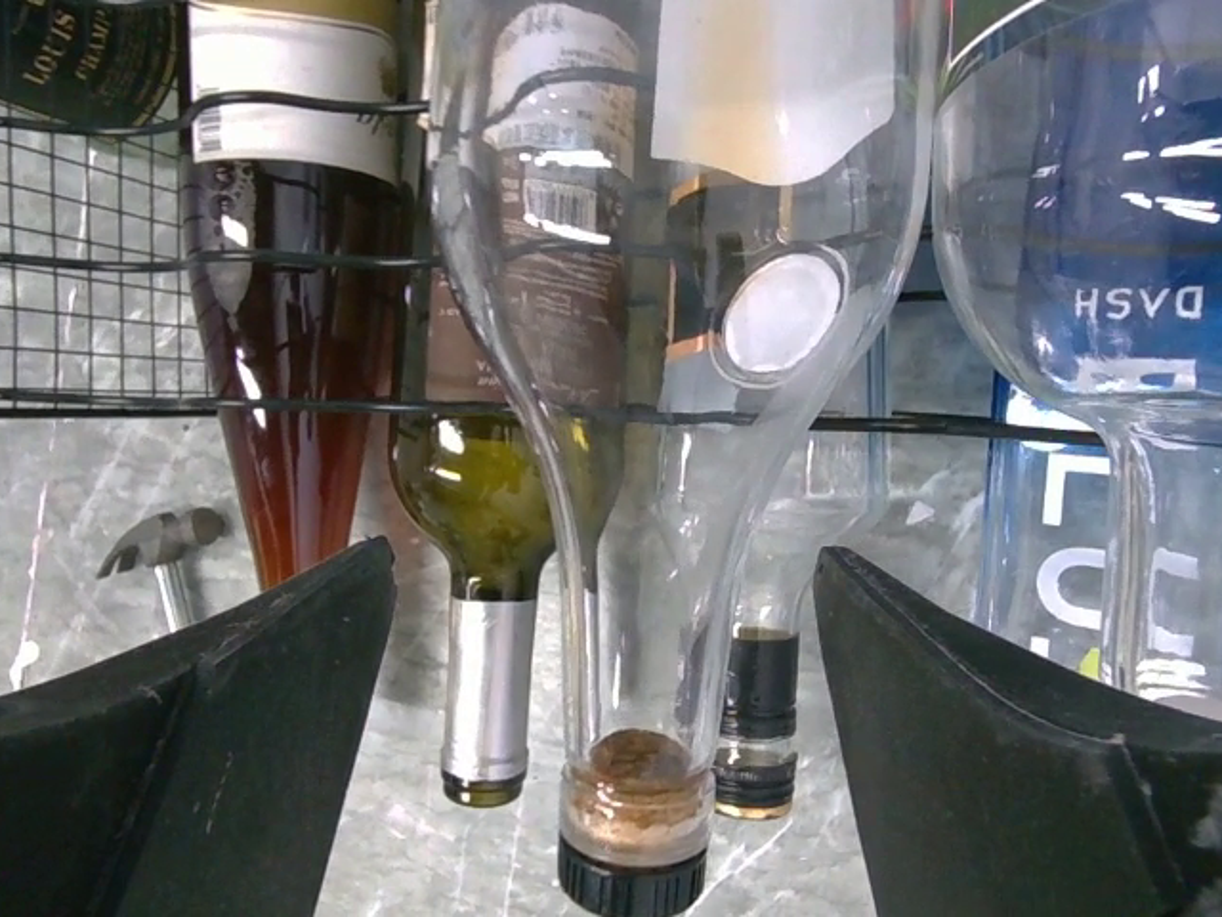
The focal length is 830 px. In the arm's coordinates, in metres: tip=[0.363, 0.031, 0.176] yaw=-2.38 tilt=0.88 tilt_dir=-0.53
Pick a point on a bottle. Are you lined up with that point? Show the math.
Bottle: at (293, 186)
Going straight down, the gripper lands at: (603, 556)
Error right in the image ≈ -0.142 m
Error up in the image ≈ 0.103 m
Image right, in the arm's axes = (cos(yaw), sin(yaw)) = (cos(-2.38), sin(-2.38)) = (-0.724, -0.690)
Image up, in the arm's axes = (-sin(yaw), cos(yaw)) = (0.690, -0.724)
Move = error right × image right + error up × image up = -0.142 × (-0.724, -0.690) + 0.103 × (0.690, -0.724) = (0.174, 0.023) m
Goal = tip + move = (0.363, 0.031) + (0.174, 0.023) = (0.537, 0.054) m
Length of the move = √(0.174² + 0.023²) = 0.176 m
Lined up (within 0.02 m)? 0.176 ≥ 0.02, so no
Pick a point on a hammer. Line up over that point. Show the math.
Hammer: at (153, 545)
Going straight down, the gripper lands at: (603, 556)
Error right in the image ≈ -0.269 m
Error up in the image ≈ -0.030 m
Image right, in the arm's axes = (cos(yaw), sin(yaw)) = (cos(-2.38), sin(-2.38)) = (-0.724, -0.690)
Image up, in the arm's axes = (-sin(yaw), cos(yaw)) = (0.690, -0.724)
Move = error right × image right + error up × image up = -0.269 × (-0.724, -0.690) + (-0.030) × (0.690, -0.724) = (0.174, 0.207) m
Goal = tip + move = (0.363, 0.031) + (0.174, 0.207) = (0.537, 0.238) m
Length of the move = √(0.174² + 0.207²) = 0.270 m
Already lined up (within 0.02 m)? 0.270 ≥ 0.02, so no
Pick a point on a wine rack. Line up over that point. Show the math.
Wine rack: at (41, 316)
Going straight down, the gripper lands at: (603, 556)
Error right in the image ≈ -0.356 m
Error up in the image ≈ 0.078 m
Image right, in the arm's axes = (cos(yaw), sin(yaw)) = (cos(-2.38), sin(-2.38)) = (-0.724, -0.690)
Image up, in the arm's axes = (-sin(yaw), cos(yaw)) = (0.690, -0.724)
Move = error right × image right + error up × image up = -0.356 × (-0.724, -0.690) + 0.078 × (0.690, -0.724) = (0.312, 0.189) m
Goal = tip + move = (0.363, 0.031) + (0.312, 0.189) = (0.675, 0.220) m
Length of the move = √(0.312² + 0.189²) = 0.365 m
Already lined up (within 0.02 m)? 0.365 ≥ 0.02, so no
